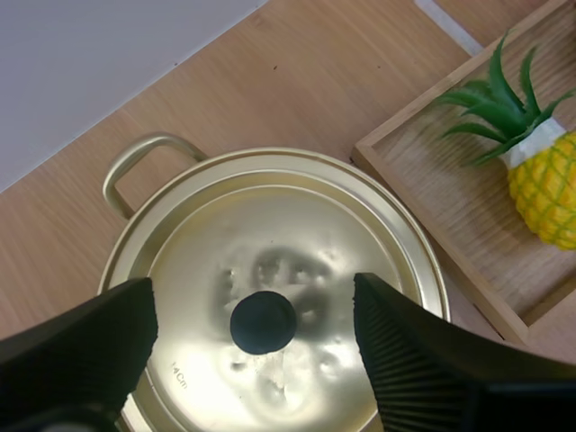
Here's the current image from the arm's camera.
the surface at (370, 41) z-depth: 27.7 cm
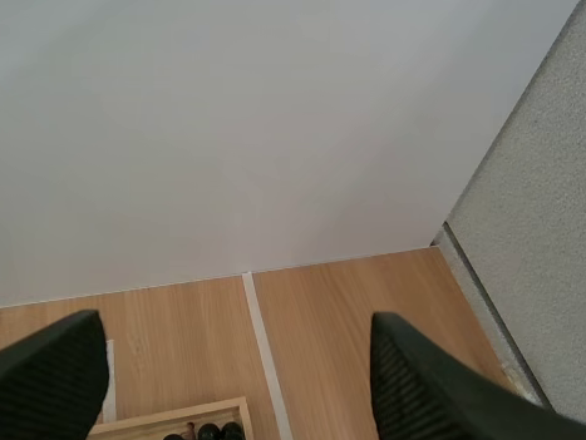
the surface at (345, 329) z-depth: 57.6 cm
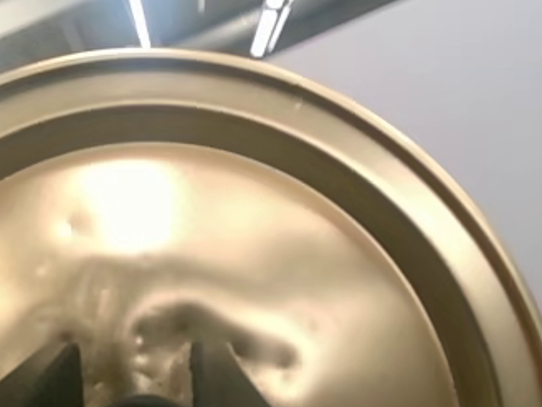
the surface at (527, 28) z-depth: 49.6 cm
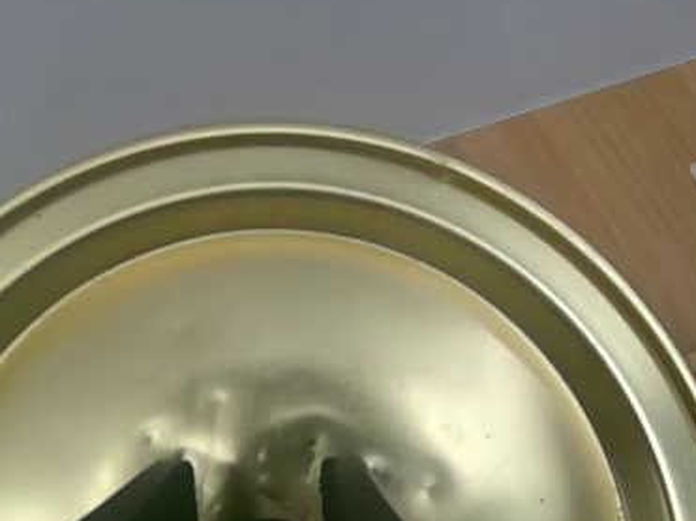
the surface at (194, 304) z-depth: 14.5 cm
